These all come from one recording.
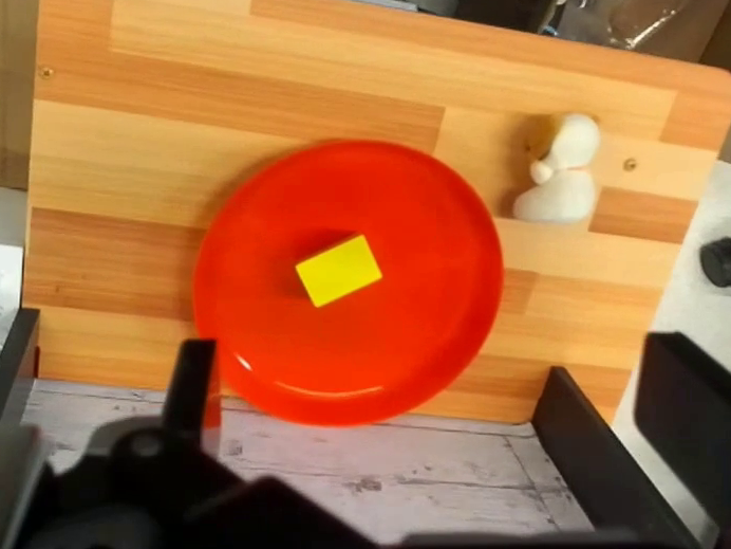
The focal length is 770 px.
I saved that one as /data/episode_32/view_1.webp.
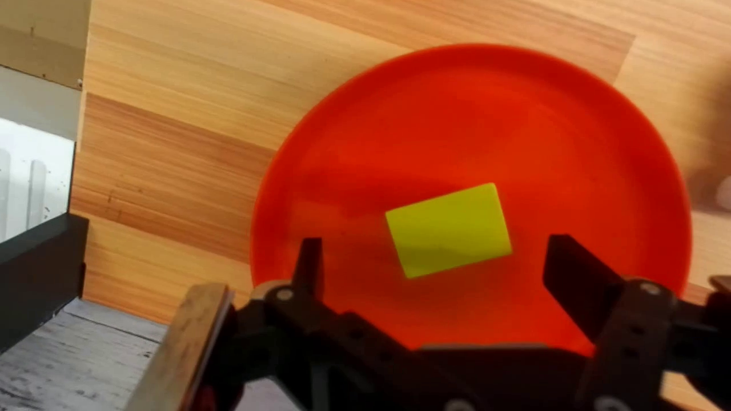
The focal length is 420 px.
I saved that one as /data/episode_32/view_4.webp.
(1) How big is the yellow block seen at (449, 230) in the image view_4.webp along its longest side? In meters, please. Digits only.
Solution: 0.050
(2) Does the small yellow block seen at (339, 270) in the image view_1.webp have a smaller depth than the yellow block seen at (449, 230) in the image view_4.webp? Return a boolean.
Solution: false
